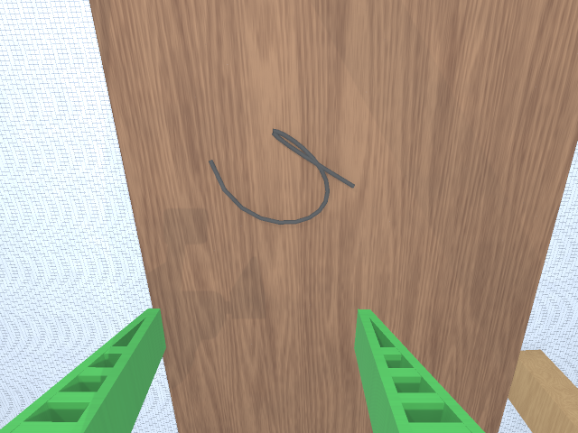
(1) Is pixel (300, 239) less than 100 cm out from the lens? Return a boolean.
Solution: True
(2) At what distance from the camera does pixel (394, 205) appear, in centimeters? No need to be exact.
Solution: About 44 cm.
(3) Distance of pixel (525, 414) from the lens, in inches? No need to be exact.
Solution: About 60 in.
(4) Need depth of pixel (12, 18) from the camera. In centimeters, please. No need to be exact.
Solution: About 109 cm.
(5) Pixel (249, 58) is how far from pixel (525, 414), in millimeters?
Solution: About 1890 mm.
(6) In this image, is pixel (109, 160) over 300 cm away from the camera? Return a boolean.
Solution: False
